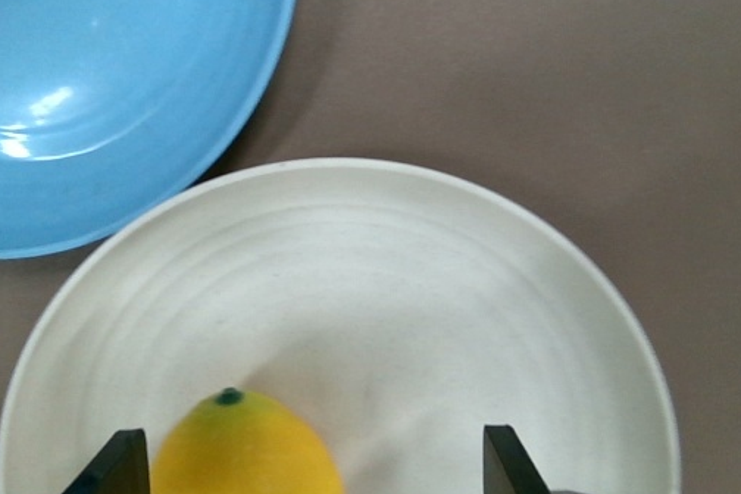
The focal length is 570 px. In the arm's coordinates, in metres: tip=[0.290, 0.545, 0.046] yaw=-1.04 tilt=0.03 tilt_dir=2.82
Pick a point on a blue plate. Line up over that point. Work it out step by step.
Blue plate: pixel (83, 30)
Going straight down, the gripper lands at: (326, 375)
Gap right in the picture ≈ -0.080 m
Gap up in the picture ≈ 0.122 m
Picture right, in the arm's axes = (cos(yaw), sin(yaw)) = (cos(-1.04), sin(-1.04)) = (0.506, -0.862)
Picture up, in the arm's axes = (-sin(yaw), cos(yaw)) = (0.862, 0.506)
Move = gap right * picture right + gap up * picture up = -0.080 * (0.506, -0.862) + 0.122 * (0.862, 0.506) = (0.065, 0.131) m
New position = tip + move = (0.290, 0.545) + (0.065, 0.131) = (0.355, 0.676) m
Length of the move = sqrt(0.065^2 + 0.131^2) = 0.146 m
Lined up before moving (within 0.02 m)? 0.146 >= 0.02, so no
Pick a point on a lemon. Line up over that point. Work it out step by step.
Lemon: pixel (247, 488)
Going straight down, the gripper lands at: (326, 375)
Gap right in the picture ≈ -0.018 m
Gap up in the picture ≈ -0.011 m
Picture right, in the arm's axes = (cos(yaw), sin(yaw)) = (cos(-1.04), sin(-1.04)) = (0.506, -0.862)
Picture up, in the arm's axes = (-sin(yaw), cos(yaw)) = (0.862, 0.506)
Move = gap right * picture right + gap up * picture up = -0.018 * (0.506, -0.862) + (-0.011) * (0.862, 0.506) = (-0.019, 0.010) m
New position = tip + move = (0.290, 0.545) + (-0.019, 0.010) = (0.271, 0.555) m
Length of the move = sqrt((-0.019)^2 + 0.010^2) = 0.021 m
Lined up before moving (within 0.02 m)? 0.021 >= 0.02, so no
